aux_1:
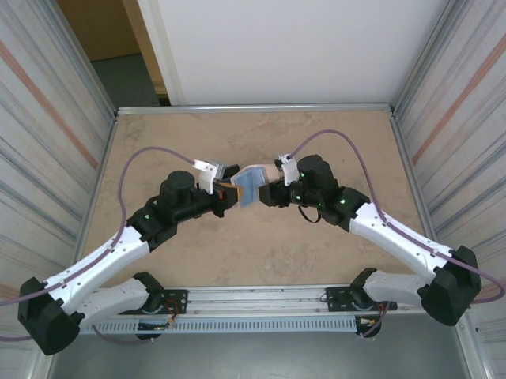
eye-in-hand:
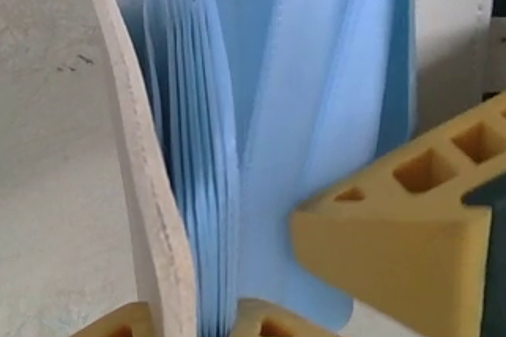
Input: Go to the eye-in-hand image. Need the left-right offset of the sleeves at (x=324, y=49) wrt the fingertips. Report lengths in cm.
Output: right by 2
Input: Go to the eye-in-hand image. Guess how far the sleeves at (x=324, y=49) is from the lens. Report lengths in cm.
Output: 10
